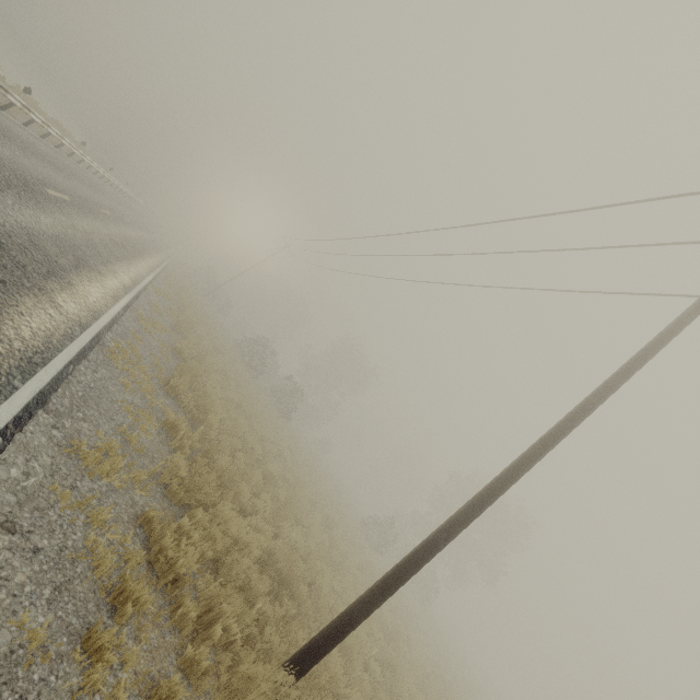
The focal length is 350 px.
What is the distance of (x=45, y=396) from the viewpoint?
4.64 m

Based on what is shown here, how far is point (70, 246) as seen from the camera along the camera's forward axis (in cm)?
917

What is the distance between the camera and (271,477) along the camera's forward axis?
38.7ft

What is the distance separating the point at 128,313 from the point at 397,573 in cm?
1035

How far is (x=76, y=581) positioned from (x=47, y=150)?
19388 millimetres

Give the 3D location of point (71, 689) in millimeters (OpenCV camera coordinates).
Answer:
(-2196, 2680, 2762)

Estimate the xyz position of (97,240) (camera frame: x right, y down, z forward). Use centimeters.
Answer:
(-893, -389, 1240)

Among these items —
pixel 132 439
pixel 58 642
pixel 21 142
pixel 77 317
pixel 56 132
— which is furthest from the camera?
pixel 56 132

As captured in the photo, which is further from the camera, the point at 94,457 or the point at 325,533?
the point at 325,533

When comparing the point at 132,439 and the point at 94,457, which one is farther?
the point at 132,439

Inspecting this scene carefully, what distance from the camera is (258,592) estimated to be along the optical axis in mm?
6301

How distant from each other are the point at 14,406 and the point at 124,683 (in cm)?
303

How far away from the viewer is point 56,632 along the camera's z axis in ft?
9.63

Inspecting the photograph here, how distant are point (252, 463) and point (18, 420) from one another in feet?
25.8

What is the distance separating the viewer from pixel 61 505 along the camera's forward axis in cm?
384

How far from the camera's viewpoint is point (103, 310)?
8508mm

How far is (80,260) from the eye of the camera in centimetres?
919

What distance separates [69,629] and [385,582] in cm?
377

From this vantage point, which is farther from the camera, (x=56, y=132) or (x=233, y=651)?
(x=56, y=132)

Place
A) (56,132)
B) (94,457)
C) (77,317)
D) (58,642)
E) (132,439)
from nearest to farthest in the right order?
1. (58,642)
2. (94,457)
3. (132,439)
4. (77,317)
5. (56,132)
